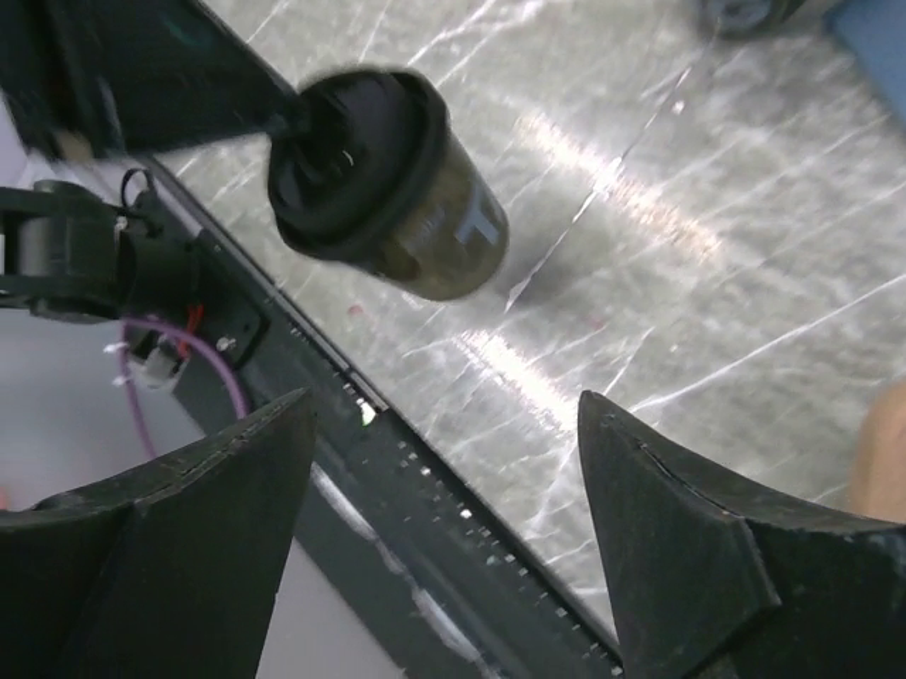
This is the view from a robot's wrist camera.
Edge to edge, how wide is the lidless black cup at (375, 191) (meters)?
My estimate is 0.101 meters.

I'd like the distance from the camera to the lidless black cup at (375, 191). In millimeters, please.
Roughly 205 millimeters from the viewpoint.

